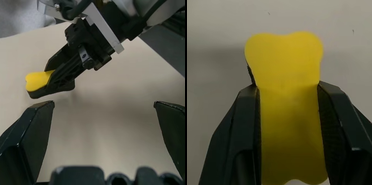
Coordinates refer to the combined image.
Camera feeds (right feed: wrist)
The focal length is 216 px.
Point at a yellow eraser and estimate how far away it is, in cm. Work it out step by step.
Location: (286, 104)
Opposite edges: (282, 35), (289, 180)
Span in the image = √((289 − 282)² + (180 − 35)²) = 145 px
Physical span ≈ 6.5 cm
Distance from the camera = focal length × physical span ÷ span in the image = 216 × 6.5 ÷ 145 = 9.7 cm
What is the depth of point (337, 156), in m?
0.068
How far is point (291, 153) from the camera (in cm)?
8.6
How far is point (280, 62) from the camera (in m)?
0.100
